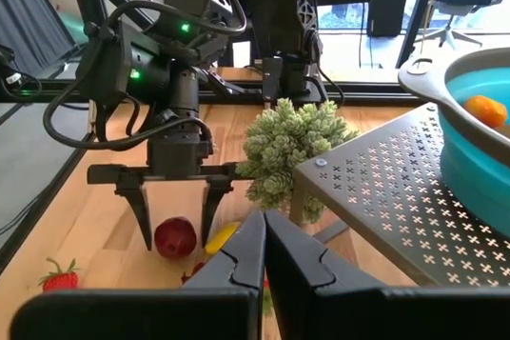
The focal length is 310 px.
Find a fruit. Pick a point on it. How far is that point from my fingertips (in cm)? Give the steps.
Where the fingertips would meet: pixel (268, 221), depth ≈ 10.9 cm
Fruit: pixel (174, 238), depth ≈ 33.2 cm
Ahead = object depth - fingertip depth = 33.2 - 10.9 = 22.3 cm
Right of the fingertips ≈ -7.9 cm
Down from the fingertips ≈ 5.6 cm
Total distance = √(ahead² + right² + down²) = √(22.3² + (-7.9)² + 5.6²) = 24.3 cm
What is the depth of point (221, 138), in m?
0.532
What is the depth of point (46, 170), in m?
1.776
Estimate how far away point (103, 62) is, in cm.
26.5
